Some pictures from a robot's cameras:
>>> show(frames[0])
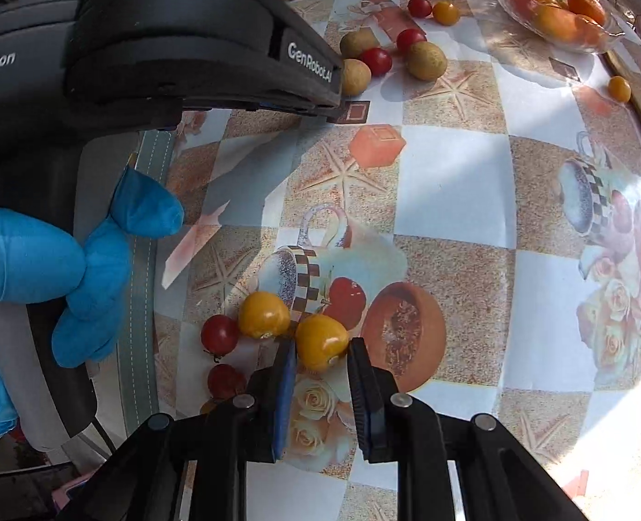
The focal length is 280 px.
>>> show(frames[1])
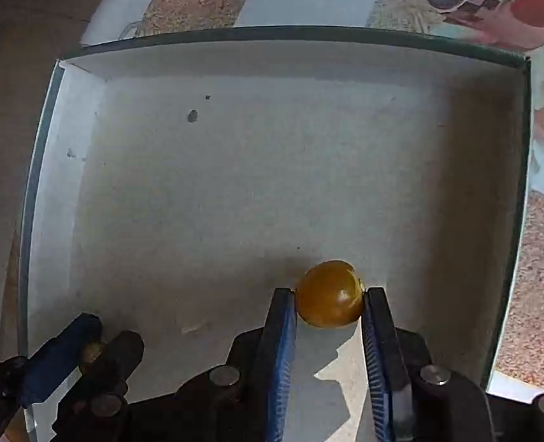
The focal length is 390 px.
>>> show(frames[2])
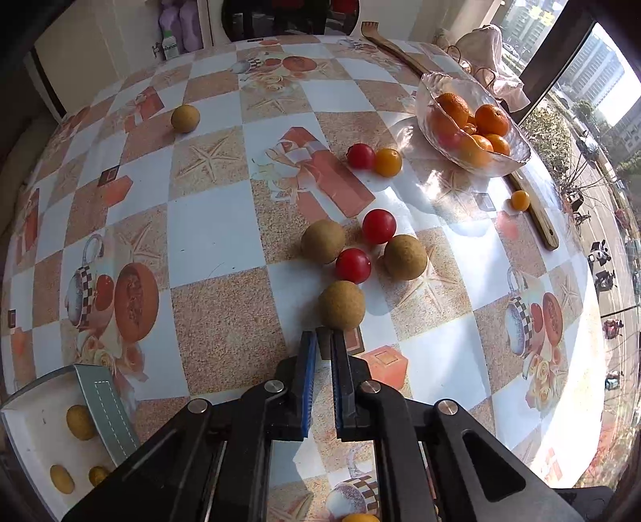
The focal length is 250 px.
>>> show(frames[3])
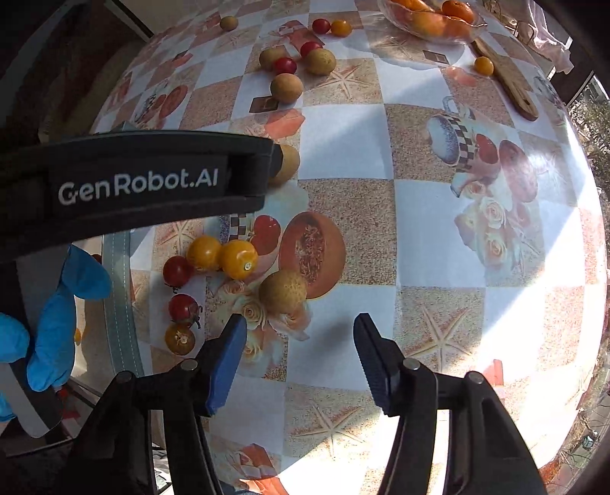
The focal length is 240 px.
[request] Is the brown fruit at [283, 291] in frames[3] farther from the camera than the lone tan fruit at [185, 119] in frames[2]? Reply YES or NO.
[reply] NO.
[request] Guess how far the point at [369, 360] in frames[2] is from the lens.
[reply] 5.3 inches.
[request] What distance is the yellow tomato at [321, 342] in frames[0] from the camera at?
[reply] 4.5 inches.
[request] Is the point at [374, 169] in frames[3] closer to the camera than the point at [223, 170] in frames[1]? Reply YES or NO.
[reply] YES.
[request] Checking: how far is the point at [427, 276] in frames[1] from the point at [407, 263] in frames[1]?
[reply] 0.3 inches.
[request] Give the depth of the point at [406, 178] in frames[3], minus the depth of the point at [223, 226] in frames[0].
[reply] -1.6 inches.
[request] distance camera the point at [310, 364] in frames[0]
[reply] 4.5 inches.
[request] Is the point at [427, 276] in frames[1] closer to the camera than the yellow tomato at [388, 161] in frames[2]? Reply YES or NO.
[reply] YES.
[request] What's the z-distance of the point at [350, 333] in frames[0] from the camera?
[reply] 5.2 inches.
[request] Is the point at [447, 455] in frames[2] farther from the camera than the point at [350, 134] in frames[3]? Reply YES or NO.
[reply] NO.
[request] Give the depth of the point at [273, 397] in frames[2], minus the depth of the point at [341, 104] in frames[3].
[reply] -3.1 inches.
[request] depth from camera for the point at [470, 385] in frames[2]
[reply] 5.3 inches.
